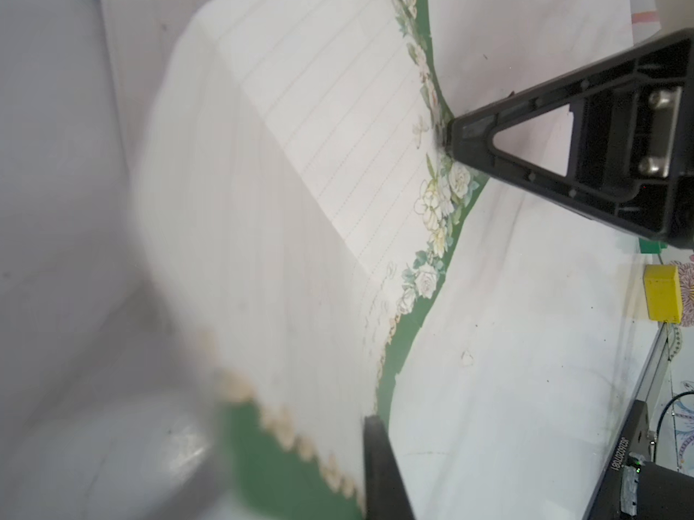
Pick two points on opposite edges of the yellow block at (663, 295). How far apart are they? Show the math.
True span: about 6.7 cm
Opposite edges: (659, 265), (667, 321)
Span in the image = sqrt((667 - 659)^2 + (321 - 265)^2) = 57 px
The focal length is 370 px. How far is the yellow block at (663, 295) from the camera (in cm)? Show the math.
Distance from the camera = focal length * true span / span in the image = 370 * 6.7 / 57 = 43.5 cm
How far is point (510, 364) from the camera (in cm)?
20.2
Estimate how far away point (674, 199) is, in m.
0.115
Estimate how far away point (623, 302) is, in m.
0.374
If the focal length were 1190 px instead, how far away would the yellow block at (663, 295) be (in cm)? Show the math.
Distance from the camera = focal length * true span / span in the image = 1190 * 6.7 / 57 = 139.9 cm
